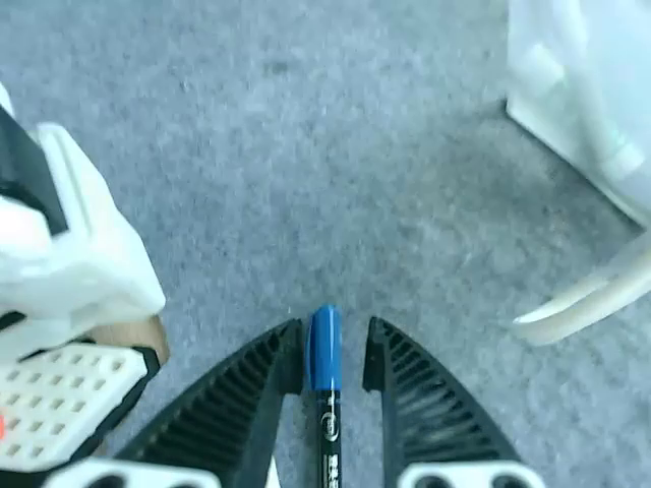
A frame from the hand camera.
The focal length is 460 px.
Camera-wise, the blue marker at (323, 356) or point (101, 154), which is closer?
the blue marker at (323, 356)
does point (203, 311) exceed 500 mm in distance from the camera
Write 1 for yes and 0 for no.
0
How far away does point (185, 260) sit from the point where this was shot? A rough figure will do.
about 236 mm
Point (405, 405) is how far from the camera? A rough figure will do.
about 93 mm
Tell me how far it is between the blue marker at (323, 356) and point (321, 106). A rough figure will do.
about 160 mm
